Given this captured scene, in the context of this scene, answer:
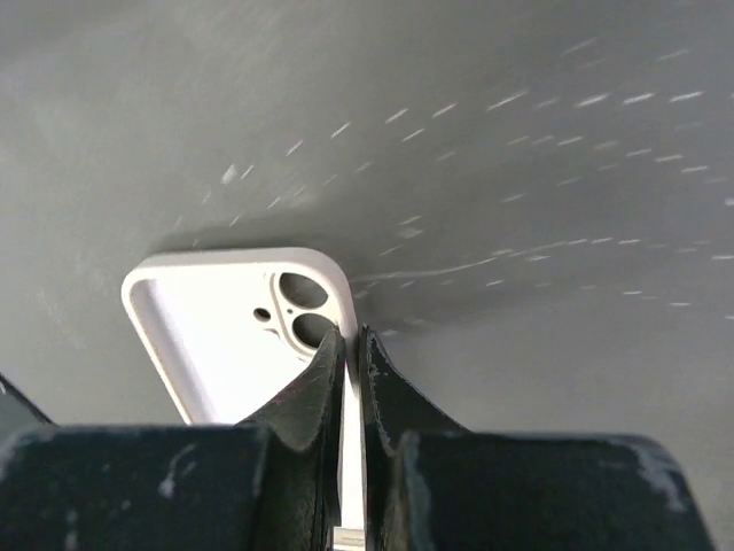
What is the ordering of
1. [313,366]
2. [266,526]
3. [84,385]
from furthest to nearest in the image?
[84,385], [313,366], [266,526]

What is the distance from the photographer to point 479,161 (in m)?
0.127

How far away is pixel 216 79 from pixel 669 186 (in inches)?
5.15

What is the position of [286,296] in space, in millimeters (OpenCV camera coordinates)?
(-27, 6, 151)

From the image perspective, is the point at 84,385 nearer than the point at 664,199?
No

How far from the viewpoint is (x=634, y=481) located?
0.032 metres

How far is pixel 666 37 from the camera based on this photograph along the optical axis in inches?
4.30

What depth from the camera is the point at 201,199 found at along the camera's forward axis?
13.8 centimetres

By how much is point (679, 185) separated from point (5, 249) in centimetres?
21.6

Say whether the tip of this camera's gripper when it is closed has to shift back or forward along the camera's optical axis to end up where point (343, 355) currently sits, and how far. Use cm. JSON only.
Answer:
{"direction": "back", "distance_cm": 3.3}

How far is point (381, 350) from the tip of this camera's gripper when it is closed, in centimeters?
2.8

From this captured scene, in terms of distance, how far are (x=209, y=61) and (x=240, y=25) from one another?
0.50 inches

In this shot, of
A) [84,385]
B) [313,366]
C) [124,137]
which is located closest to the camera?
[313,366]

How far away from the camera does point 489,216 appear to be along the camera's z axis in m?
0.136

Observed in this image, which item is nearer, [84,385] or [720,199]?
[720,199]

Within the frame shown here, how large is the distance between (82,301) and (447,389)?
14.0cm

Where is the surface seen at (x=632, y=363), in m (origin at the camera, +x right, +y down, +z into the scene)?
(0.097, 0.031, 0.163)

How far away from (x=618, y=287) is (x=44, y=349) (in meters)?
0.213

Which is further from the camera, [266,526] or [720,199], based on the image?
[720,199]

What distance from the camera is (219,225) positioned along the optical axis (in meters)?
0.143

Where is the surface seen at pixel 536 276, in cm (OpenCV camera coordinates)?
(5.5, -0.1, 14.6)

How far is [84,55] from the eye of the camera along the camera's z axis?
118 mm

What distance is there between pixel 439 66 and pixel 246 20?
5.0cm

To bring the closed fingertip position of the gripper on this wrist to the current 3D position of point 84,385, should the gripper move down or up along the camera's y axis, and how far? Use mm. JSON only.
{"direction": "down", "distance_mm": 24}

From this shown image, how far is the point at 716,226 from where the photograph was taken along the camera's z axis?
0.134 m

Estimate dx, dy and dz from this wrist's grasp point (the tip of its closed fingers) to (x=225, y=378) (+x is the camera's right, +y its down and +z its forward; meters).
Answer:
(-0.051, 0.018, 0.024)

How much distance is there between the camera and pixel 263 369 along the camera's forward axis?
0.167m
